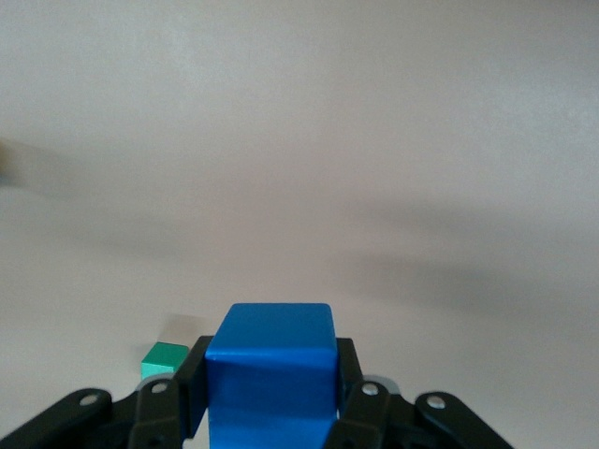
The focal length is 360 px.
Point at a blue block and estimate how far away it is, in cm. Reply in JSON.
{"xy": [272, 375], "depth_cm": 12.8}
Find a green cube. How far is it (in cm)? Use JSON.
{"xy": [161, 359], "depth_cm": 51.2}
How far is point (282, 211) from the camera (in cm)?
47.4
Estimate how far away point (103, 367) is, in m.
0.565
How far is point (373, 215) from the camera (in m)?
0.467
